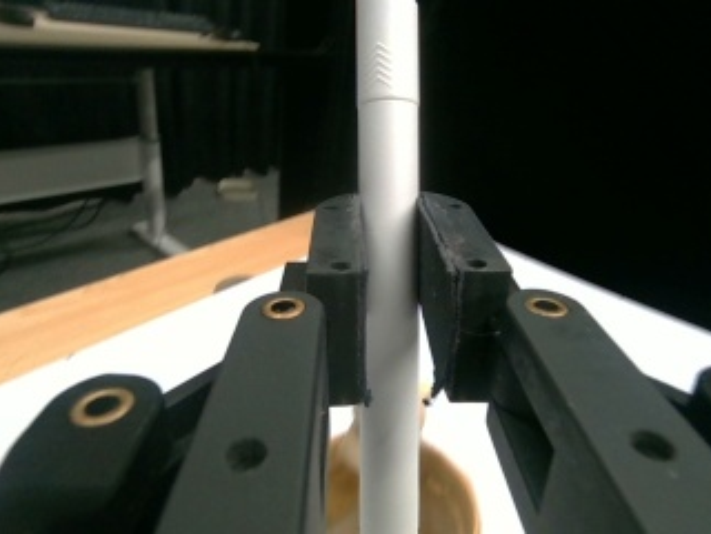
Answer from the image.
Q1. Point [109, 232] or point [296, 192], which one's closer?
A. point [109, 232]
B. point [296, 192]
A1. B. point [296, 192]

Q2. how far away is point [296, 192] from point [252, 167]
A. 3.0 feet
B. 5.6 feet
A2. A. 3.0 feet

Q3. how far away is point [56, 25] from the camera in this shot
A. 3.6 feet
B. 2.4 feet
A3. A. 3.6 feet

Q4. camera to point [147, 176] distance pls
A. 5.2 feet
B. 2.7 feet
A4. A. 5.2 feet

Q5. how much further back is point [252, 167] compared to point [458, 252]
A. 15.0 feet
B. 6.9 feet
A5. B. 6.9 feet

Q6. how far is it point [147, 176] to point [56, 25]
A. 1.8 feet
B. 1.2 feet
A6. A. 1.8 feet

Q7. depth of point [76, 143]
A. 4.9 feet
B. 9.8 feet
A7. A. 4.9 feet

